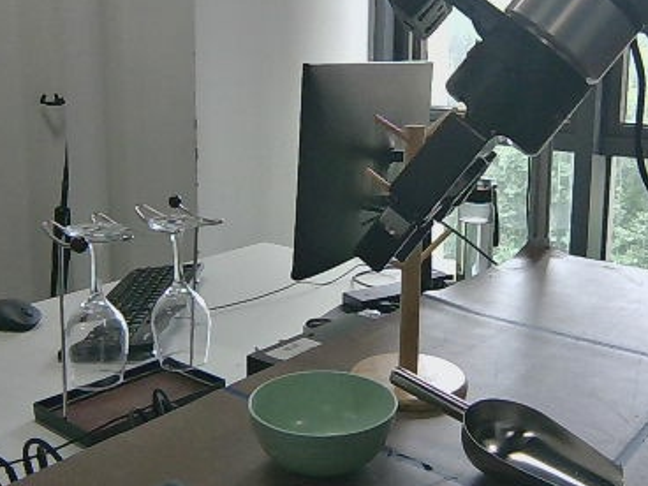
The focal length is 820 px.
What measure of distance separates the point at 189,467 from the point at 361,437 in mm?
165

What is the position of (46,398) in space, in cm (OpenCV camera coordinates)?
(-36.6, 20.5, 112.8)

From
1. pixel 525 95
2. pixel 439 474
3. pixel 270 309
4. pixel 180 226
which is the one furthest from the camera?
pixel 270 309

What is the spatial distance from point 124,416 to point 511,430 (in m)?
0.487

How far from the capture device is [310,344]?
114.6 cm

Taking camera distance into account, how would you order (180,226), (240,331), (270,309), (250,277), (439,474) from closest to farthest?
(439,474) < (180,226) < (240,331) < (270,309) < (250,277)

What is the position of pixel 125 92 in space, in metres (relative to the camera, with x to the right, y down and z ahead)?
(-0.645, -0.492, 2.687)

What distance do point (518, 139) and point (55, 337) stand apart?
102.1 centimetres

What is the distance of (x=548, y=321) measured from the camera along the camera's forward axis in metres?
1.146

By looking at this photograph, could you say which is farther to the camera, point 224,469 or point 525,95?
point 224,469

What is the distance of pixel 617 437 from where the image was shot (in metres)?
0.810

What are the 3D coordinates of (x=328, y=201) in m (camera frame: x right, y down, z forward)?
(0.007, -0.063, 1.246)

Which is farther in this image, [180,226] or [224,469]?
[180,226]

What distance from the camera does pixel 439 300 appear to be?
4.044 feet

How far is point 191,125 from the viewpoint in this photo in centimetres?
257.5

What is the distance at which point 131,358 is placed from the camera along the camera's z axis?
4.127 feet

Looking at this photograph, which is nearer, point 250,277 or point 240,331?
point 240,331

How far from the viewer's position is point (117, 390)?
1143mm

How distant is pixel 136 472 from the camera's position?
74.9cm

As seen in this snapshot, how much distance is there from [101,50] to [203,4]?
0.413m

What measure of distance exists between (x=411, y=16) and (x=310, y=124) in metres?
0.629

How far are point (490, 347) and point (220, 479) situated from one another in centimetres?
44.0

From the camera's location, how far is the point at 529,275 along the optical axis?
4.507 ft
